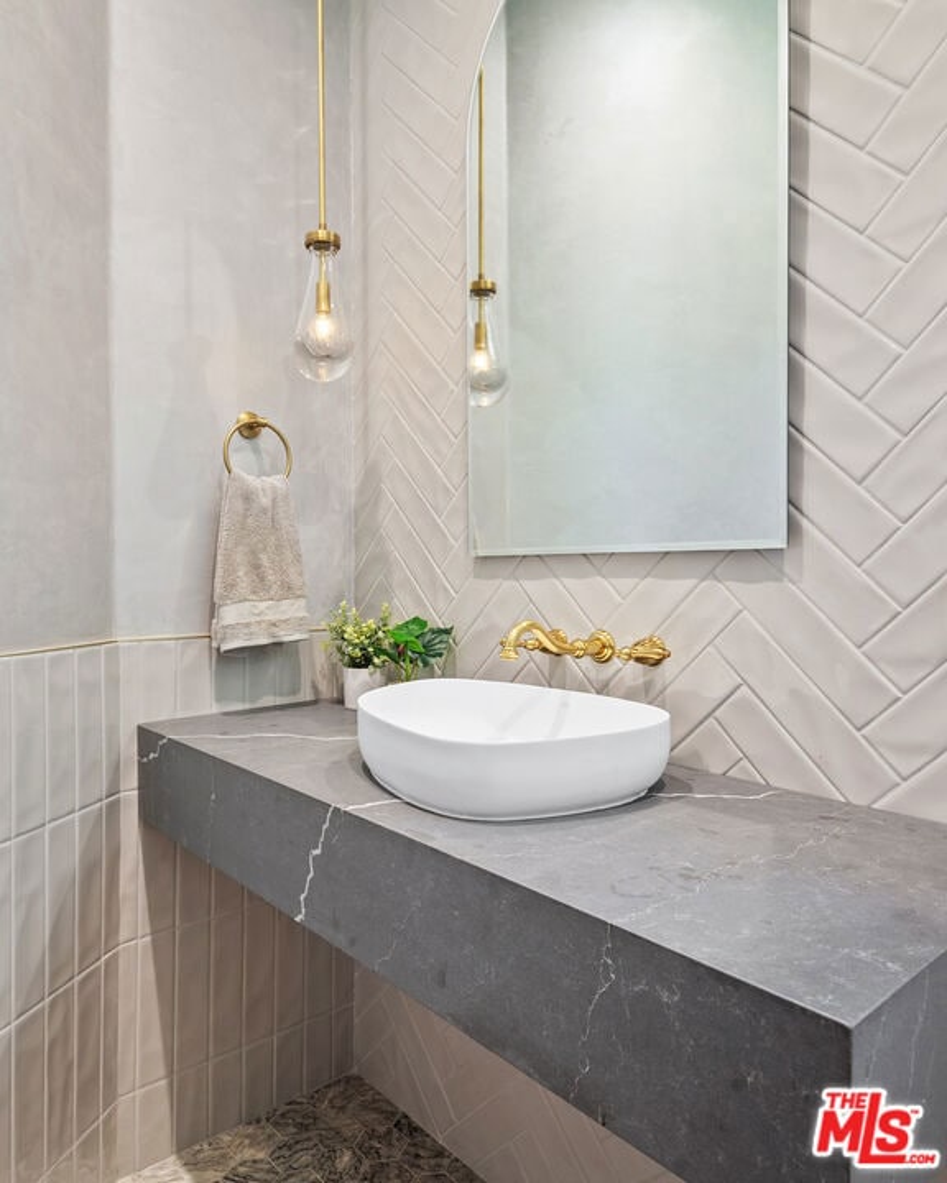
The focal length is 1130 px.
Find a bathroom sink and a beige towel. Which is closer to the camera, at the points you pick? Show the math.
Bathroom sink: pixel (510, 748), depth ≈ 154.3 cm
Beige towel: pixel (257, 566), depth ≈ 230.3 cm
Compare the depths: 154.3 < 230.3
Closer to the camera: bathroom sink
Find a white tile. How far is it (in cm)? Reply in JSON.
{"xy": [28, 741], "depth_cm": 197.7}
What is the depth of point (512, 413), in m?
2.185
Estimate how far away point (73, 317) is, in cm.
205.6
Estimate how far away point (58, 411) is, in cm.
202.4
